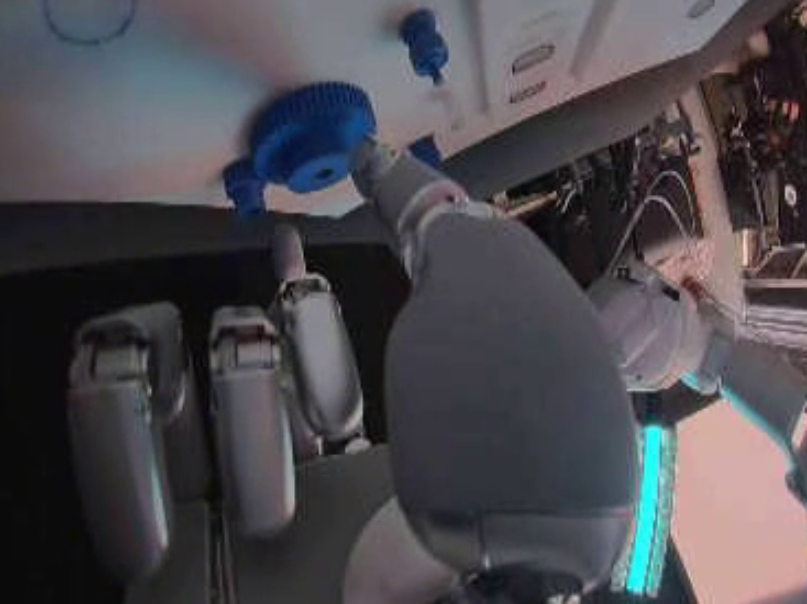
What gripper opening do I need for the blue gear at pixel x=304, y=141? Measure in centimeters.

5.5

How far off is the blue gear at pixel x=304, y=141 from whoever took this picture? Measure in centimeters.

11.9

